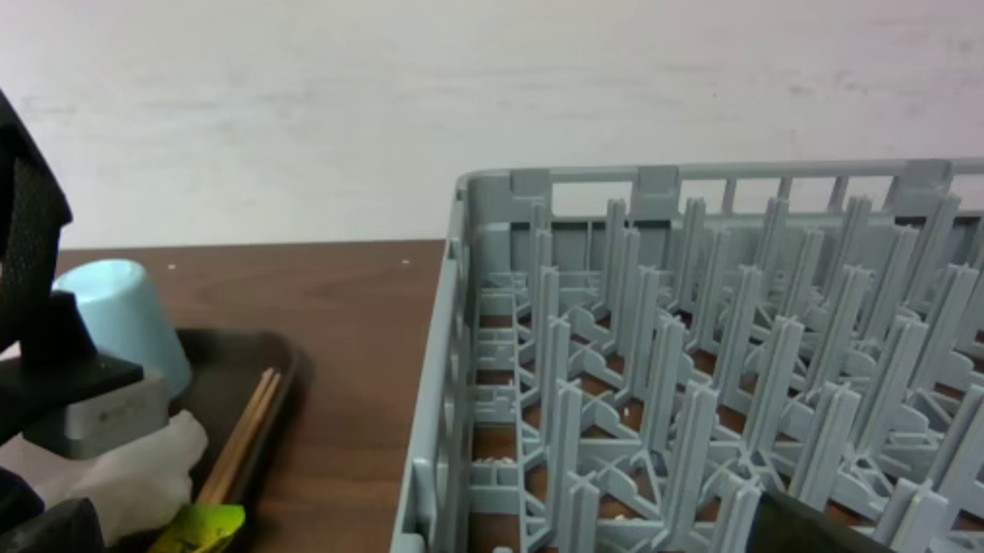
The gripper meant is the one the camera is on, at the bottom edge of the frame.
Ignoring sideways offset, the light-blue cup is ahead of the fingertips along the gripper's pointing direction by 27.4 cm.
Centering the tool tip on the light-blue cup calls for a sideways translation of 19.1 cm left.
